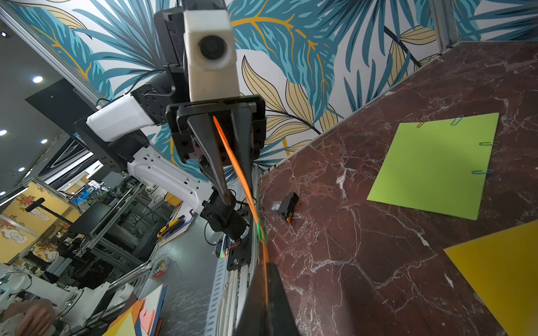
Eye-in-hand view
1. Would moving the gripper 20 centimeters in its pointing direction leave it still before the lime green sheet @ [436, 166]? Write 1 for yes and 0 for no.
1
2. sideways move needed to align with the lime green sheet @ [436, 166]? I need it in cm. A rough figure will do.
30 centimeters to the right.
